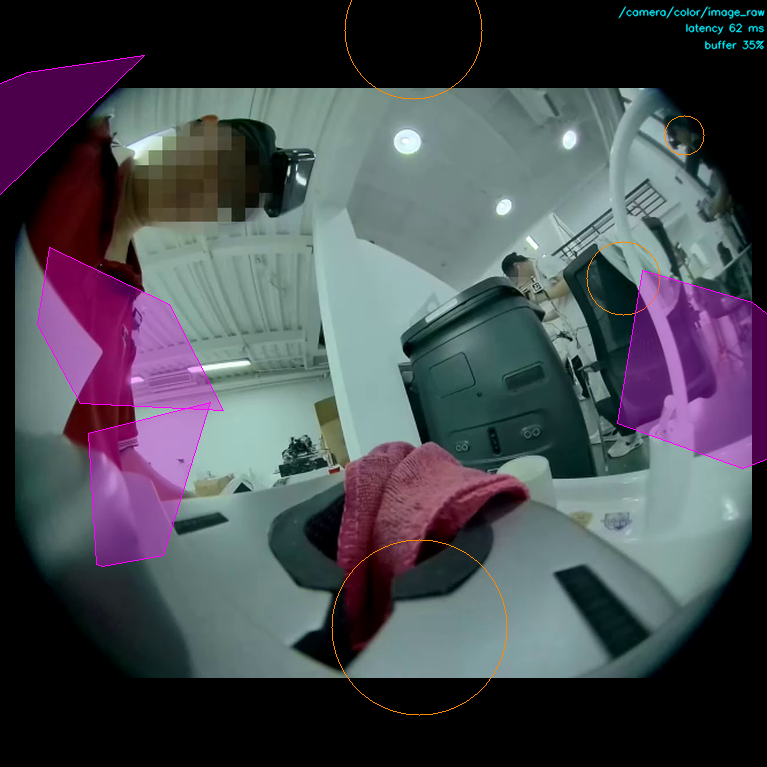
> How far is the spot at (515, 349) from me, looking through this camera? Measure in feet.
1.5 feet.
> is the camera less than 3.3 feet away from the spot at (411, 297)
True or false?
False.
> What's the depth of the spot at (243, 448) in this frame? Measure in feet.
9.0 feet.
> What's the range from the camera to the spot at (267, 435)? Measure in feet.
9.9 feet.
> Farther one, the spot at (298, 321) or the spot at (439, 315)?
The spot at (298, 321).
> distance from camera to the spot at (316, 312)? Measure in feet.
7.8 feet.
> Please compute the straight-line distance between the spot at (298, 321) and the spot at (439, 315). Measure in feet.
8.9 feet.
